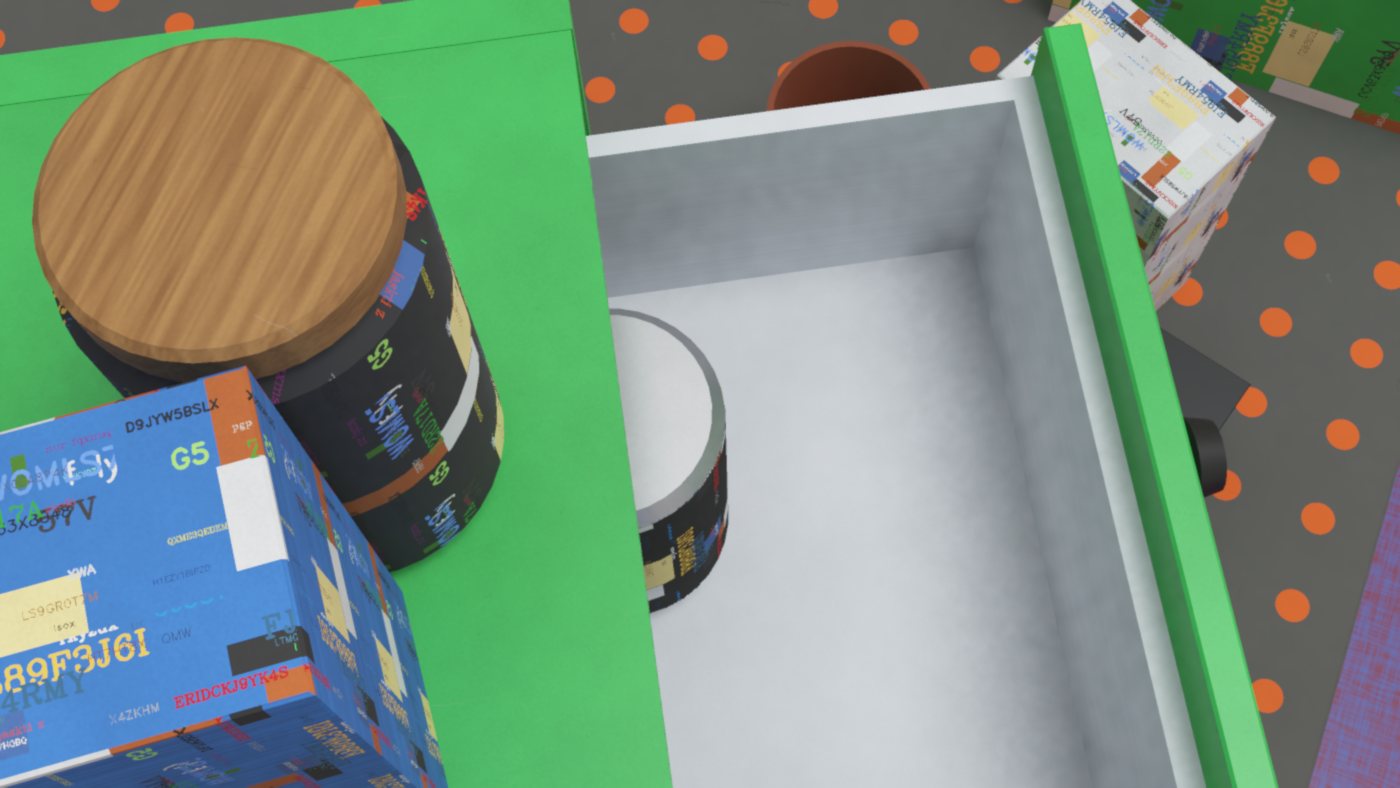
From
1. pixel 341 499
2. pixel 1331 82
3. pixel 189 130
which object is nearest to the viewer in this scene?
pixel 189 130

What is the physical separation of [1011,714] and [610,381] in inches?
8.34

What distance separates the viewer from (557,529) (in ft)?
1.580

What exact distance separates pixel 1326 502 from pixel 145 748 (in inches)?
25.59

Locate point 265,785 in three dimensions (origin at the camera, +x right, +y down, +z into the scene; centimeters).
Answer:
(-8.7, 7.8, 35.4)

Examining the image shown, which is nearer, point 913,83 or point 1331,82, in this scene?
point 913,83

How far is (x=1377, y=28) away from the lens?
2.724 feet

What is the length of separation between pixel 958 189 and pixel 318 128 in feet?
1.068

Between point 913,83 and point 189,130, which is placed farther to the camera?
point 913,83

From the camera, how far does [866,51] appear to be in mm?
821

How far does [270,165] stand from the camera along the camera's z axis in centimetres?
35.3

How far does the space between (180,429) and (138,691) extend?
0.048 meters

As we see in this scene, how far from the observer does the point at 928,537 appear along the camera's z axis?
0.639 m

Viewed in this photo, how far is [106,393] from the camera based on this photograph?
1.638ft

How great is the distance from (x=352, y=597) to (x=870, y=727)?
28.0 centimetres

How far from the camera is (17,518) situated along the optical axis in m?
0.316

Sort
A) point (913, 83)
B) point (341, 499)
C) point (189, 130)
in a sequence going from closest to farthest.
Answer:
1. point (189, 130)
2. point (341, 499)
3. point (913, 83)

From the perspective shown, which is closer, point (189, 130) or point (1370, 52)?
point (189, 130)

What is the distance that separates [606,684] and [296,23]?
22.7cm

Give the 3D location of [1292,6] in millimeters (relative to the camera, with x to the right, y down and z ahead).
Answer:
(281, -184, 840)

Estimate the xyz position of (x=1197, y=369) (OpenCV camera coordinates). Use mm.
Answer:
(223, -11, 795)

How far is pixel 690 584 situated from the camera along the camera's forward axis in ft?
2.030

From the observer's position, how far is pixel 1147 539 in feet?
1.713
